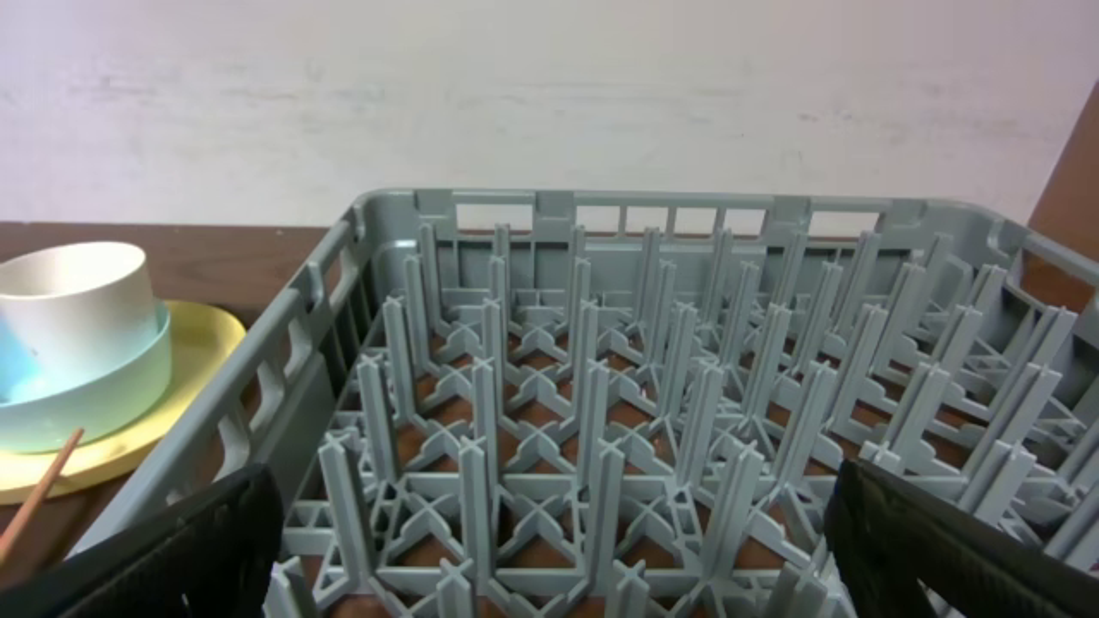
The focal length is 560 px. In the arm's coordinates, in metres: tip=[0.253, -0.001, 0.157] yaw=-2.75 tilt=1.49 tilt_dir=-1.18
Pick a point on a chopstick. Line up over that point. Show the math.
Chopstick: pixel (40, 491)
Going straight down, the gripper lands: below the image
Offset right in the image: about -0.240 m
Offset up in the image: about 0.119 m
Image right, in the arm's axes = (cos(yaw), sin(yaw)) = (cos(-2.75), sin(-2.75)) = (-0.924, -0.382)
Image up, in the arm's axes = (-sin(yaw), cos(yaw)) = (0.382, -0.924)
Move = offset right * image right + offset up * image up = -0.240 * (-0.924, -0.382) + 0.119 * (0.382, -0.924) = (0.267, -0.018) m
Target = tip + move = (0.253, -0.001) + (0.267, -0.018) = (0.520, -0.019) m
Distance to move = sqrt(0.267^2 + (-0.018)^2) = 0.268 m
Lined up to begin with (within 0.02 m)? 0.268 >= 0.02, so no
